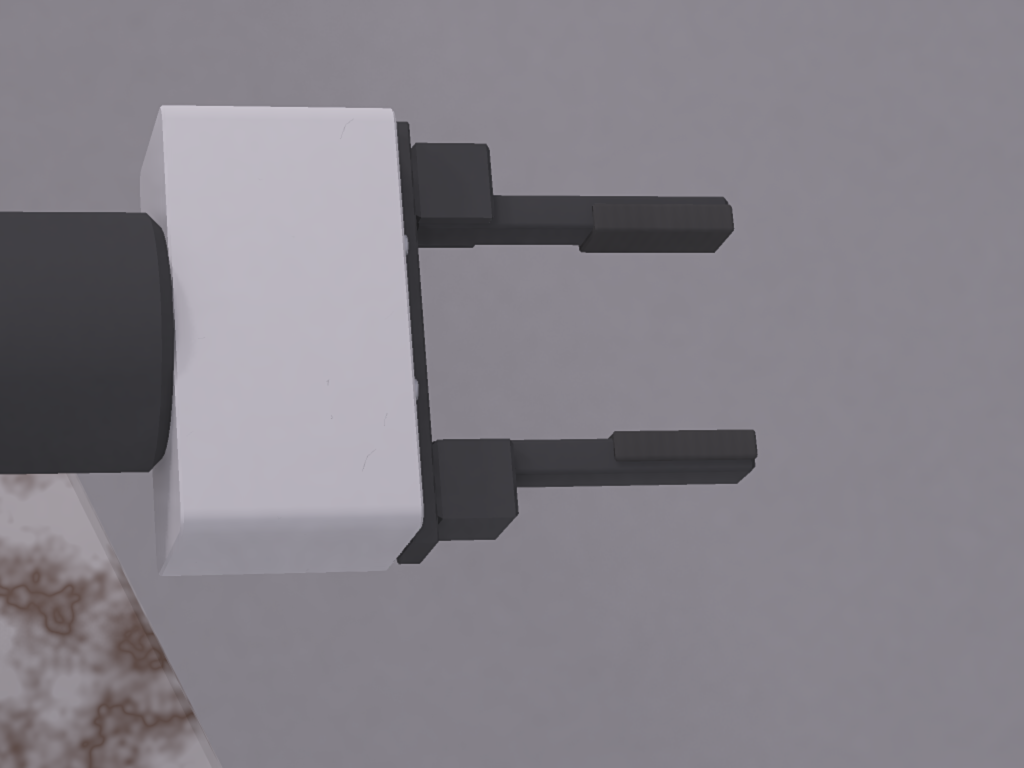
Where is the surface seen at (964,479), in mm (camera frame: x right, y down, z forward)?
(247, 52, 1621)

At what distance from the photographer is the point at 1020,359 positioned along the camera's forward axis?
5.379ft

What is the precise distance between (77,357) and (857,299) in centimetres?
105.5

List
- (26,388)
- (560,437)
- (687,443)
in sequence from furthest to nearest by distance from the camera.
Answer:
(560,437) > (687,443) > (26,388)

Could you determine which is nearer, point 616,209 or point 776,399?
point 616,209

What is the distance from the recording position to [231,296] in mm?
650

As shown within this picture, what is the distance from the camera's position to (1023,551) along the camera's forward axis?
1609 mm

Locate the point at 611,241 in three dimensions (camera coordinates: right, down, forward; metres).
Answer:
(0.023, -0.034, 0.700)

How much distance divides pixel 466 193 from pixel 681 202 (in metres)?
0.053

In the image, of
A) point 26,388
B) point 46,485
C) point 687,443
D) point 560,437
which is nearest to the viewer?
point 26,388

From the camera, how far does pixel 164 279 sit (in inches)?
25.36

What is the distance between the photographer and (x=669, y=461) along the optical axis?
681mm

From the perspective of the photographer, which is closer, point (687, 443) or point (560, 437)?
point (687, 443)

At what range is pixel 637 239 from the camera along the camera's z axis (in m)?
0.700

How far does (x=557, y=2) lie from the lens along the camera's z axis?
1702 millimetres

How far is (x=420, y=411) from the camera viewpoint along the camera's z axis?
0.667 m

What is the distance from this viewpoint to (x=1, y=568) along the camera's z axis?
0.810 m

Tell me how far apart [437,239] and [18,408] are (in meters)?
0.112

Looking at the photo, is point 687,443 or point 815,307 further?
point 815,307

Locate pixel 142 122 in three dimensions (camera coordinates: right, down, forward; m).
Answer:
(-0.210, -0.148, 1.684)

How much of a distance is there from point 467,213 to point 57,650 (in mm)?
199

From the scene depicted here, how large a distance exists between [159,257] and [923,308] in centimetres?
104.8

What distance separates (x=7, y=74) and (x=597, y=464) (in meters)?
1.080
